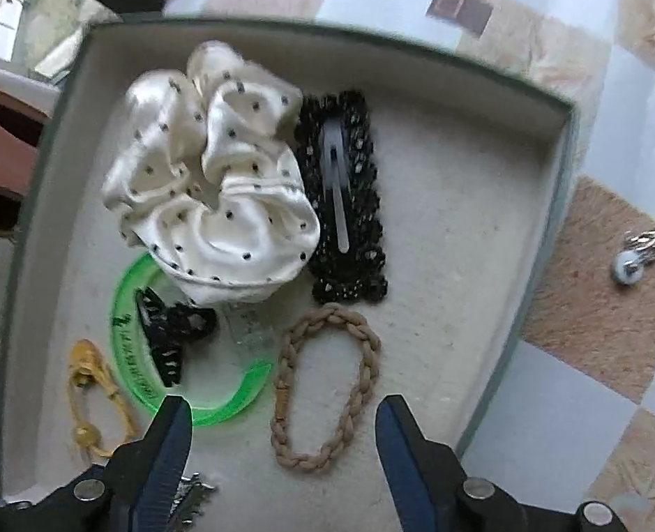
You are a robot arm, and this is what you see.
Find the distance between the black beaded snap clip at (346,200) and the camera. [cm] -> 15.6 cm.
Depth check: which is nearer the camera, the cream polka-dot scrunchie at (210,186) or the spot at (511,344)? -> The spot at (511,344).
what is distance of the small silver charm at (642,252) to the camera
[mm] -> 132 mm.
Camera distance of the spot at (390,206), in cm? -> 15.8 cm.
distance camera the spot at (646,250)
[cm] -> 13.1 cm.
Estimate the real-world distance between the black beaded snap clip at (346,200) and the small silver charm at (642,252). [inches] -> 4.6 in.
